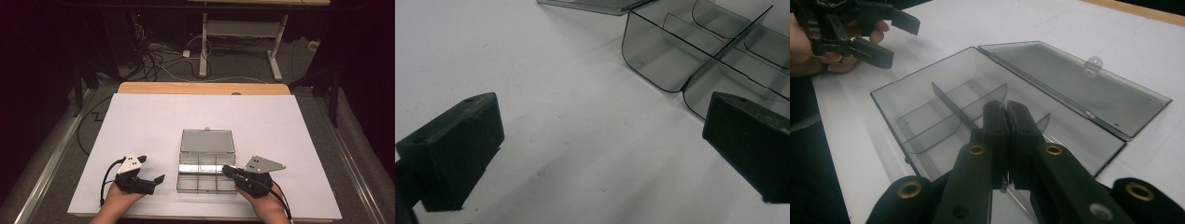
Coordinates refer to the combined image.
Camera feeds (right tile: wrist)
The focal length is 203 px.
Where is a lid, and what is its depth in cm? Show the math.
Pixel: (1069, 79)
Edges: (990, 44), (1150, 121)
Apparent size = sqrt((1150 - 990)^2 + (121 - 44)^2) = 178 px
Physical size: about 22.8 cm
Depth = focal length * physical size / apparent size = 203 * 22.8 / 178 = 26.0 cm
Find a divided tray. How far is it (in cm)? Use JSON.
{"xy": [890, 100], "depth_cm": 21.3}
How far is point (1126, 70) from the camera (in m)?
0.258
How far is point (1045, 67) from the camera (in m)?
0.273
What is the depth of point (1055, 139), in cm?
19.3
